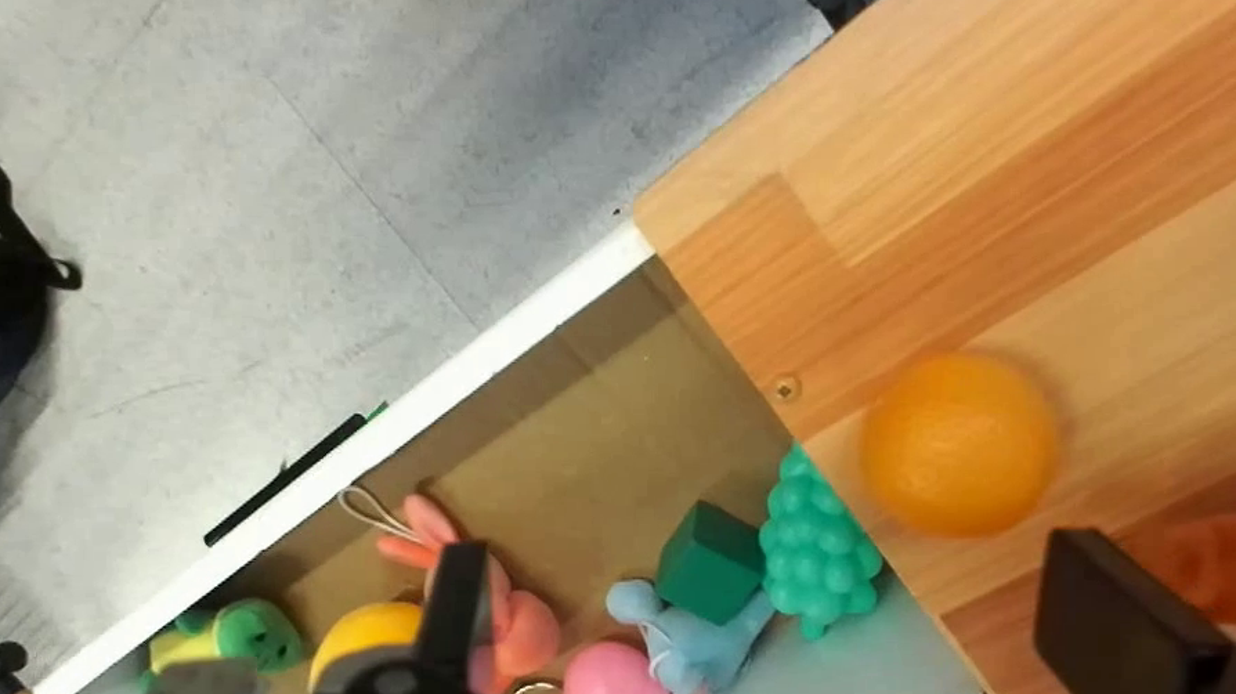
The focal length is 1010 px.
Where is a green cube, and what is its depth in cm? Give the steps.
Pixel: (712, 560)
Edge pixels: (688, 612), (735, 518)
Span in the image = √((735 − 688)² + (612 − 518)²) = 105 px
True span ≈ 3.8 cm
Depth = focal length × true span ÷ span in the image = 1010 × 3.8 ÷ 105 = 36.6 cm
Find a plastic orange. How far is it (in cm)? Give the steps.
Pixel: (958, 425)
Edge pixels: (862, 445), (1058, 445)
Span in the image = 1058 − 862 = 196 px
True span ≈ 4.1 cm
Depth = focal length × true span ÷ span in the image = 1010 × 4.1 ÷ 196 = 21.1 cm
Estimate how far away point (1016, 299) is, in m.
0.23
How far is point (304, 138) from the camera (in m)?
0.88
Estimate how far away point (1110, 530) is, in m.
0.24
